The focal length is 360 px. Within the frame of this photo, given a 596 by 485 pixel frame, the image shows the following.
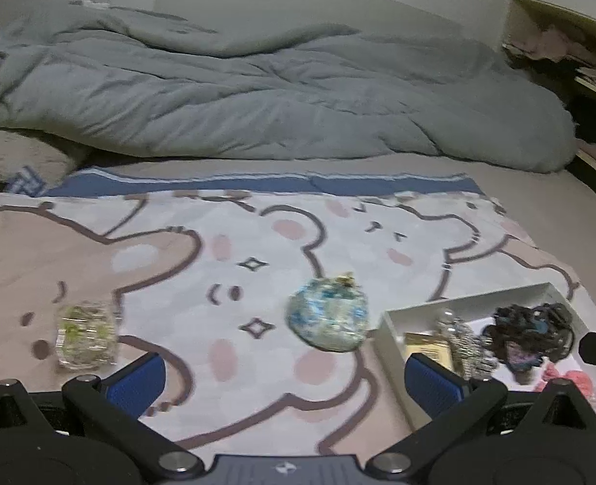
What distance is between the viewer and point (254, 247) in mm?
491

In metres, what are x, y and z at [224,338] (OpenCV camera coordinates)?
(-0.078, 0.101, 0.370)

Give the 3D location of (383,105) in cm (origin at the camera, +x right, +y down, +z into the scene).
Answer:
(21.1, -33.7, 82.9)

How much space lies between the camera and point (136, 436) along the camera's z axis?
0.207ft

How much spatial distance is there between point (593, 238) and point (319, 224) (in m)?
0.781

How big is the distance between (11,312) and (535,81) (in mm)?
1791

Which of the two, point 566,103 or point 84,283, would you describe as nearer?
point 84,283

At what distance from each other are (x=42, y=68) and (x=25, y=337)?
50.5 centimetres

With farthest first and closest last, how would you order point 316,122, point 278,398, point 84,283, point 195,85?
1. point 316,122
2. point 195,85
3. point 84,283
4. point 278,398

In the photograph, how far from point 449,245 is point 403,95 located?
486 millimetres

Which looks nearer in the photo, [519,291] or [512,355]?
[512,355]

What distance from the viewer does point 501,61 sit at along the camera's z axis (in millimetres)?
1152

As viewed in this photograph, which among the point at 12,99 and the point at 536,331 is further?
the point at 12,99

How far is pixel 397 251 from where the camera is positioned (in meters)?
0.542

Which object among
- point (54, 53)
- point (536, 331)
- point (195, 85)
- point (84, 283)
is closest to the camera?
point (536, 331)

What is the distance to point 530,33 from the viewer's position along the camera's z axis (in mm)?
1224

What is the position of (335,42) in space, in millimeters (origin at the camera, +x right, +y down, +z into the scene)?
(119, -616, 992)

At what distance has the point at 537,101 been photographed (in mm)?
1013

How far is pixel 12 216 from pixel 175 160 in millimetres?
351

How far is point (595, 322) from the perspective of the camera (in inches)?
17.72

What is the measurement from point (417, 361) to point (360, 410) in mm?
231

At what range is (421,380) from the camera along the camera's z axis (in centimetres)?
12.0

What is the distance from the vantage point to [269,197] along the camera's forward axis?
0.579 m
